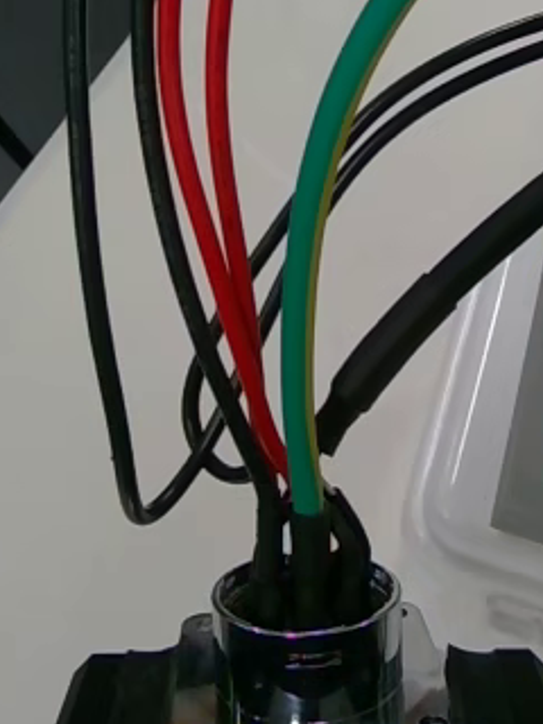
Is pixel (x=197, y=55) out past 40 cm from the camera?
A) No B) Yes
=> B
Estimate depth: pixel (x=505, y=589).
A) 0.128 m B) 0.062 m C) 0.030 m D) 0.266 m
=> D
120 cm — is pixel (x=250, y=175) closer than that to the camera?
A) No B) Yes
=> B
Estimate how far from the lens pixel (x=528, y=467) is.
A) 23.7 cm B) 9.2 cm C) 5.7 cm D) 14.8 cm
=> A
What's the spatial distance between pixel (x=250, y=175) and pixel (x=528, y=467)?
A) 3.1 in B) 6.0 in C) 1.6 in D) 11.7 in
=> D
